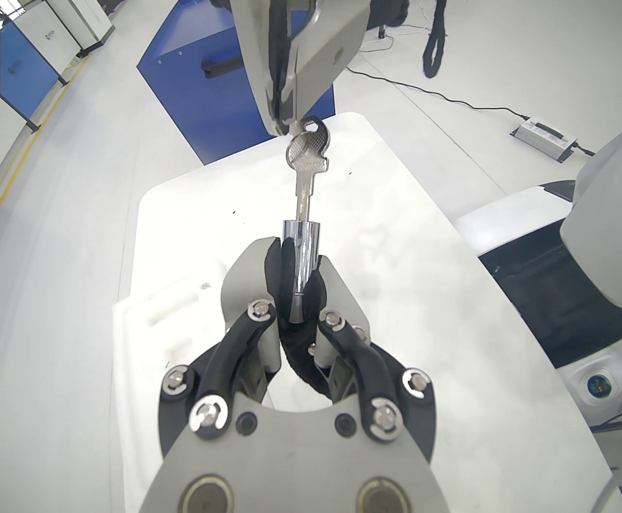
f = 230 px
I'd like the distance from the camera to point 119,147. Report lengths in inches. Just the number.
76.7

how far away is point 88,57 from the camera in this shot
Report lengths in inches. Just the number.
151.3

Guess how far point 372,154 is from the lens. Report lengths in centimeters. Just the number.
48.5

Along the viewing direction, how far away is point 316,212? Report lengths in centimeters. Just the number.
44.8

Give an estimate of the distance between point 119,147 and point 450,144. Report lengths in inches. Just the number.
99.6

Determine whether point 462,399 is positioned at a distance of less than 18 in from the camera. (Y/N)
Y

